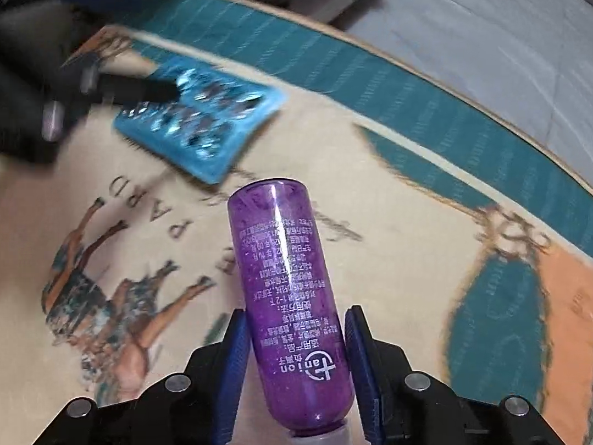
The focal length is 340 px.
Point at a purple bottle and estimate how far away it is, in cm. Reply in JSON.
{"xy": [293, 306], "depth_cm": 10.6}
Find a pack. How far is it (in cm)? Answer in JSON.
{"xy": [200, 126], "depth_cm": 17.5}
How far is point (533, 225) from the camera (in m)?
0.17
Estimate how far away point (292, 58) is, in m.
0.20
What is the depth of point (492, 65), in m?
0.52
